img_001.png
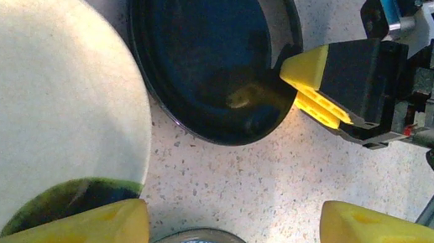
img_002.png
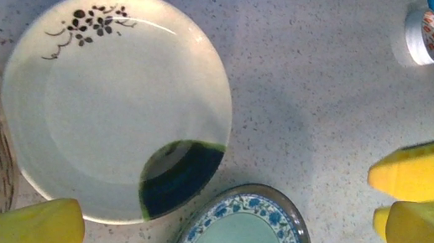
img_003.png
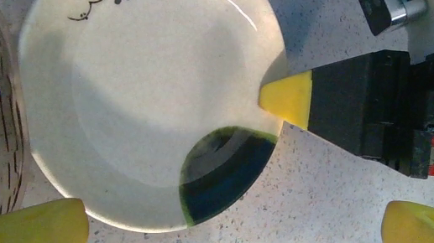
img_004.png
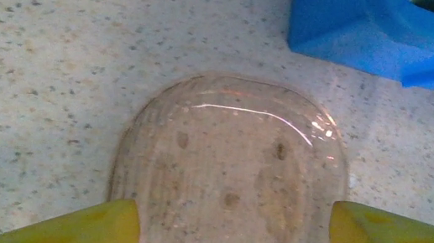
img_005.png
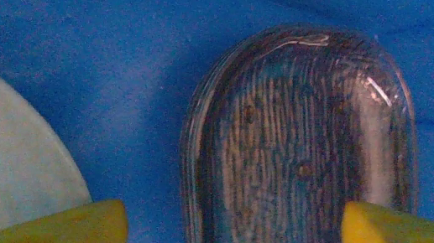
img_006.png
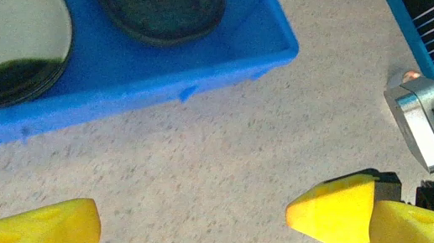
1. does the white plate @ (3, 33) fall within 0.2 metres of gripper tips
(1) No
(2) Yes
(1)
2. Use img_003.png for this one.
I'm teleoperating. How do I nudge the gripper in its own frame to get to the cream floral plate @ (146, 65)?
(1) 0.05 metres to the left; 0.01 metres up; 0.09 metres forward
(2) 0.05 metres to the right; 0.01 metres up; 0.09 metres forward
(1)
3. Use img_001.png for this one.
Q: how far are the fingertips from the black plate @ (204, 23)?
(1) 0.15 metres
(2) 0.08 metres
(1)
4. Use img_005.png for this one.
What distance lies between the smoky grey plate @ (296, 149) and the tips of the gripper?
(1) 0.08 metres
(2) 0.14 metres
(1)
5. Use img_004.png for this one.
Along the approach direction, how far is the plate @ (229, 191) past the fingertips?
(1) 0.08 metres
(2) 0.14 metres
(1)
